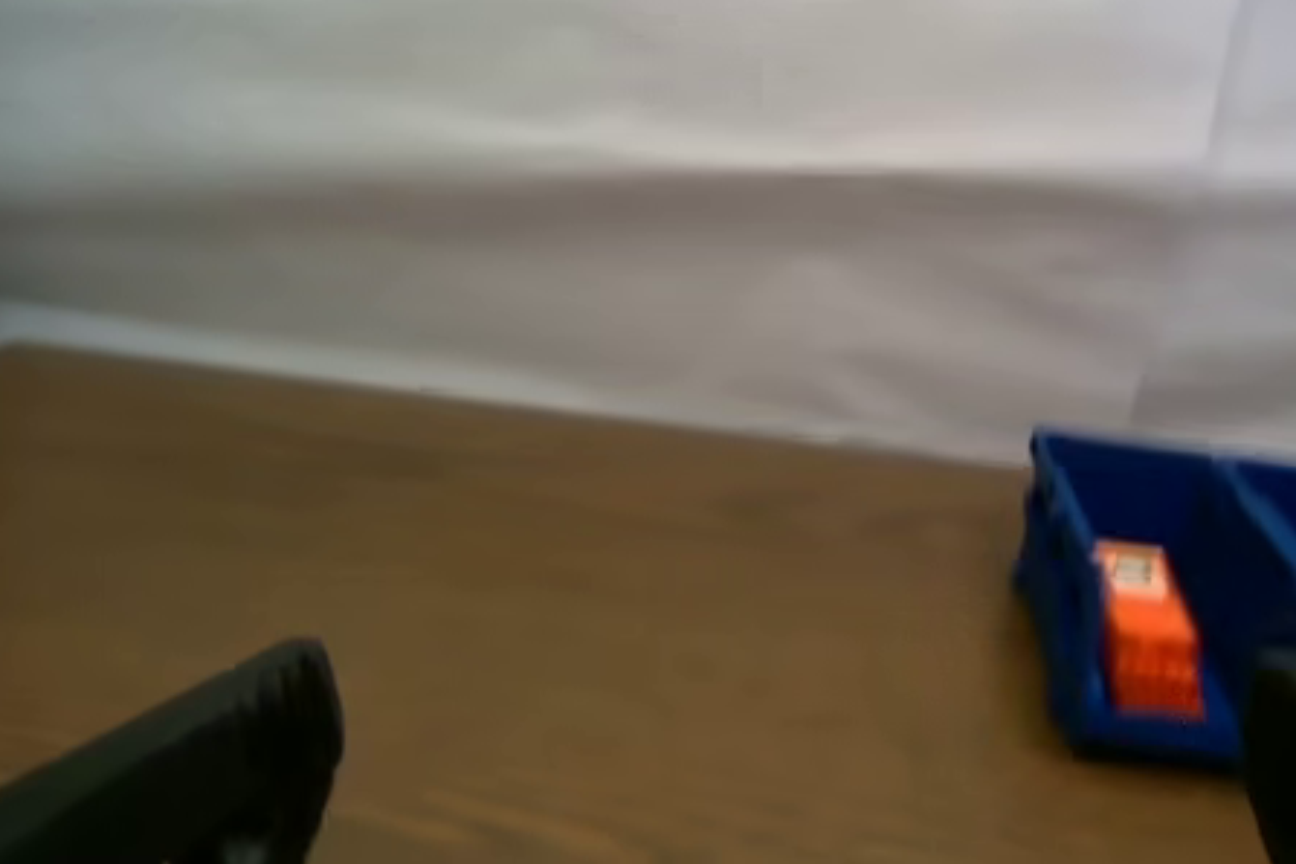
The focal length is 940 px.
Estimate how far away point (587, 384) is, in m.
0.656
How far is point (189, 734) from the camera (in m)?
0.077
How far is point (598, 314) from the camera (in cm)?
63.5
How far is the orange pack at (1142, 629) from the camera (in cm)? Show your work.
Actual size ≈ 4.0 cm
Edge pixels: (1104, 633), (1193, 625)
Apparent size = √((1193 − 1104)² + (633 − 625)²) = 89 px
Distance from the camera = focal length × actual size / apparent size = 940 × 4.0 / 89 = 42.2 cm
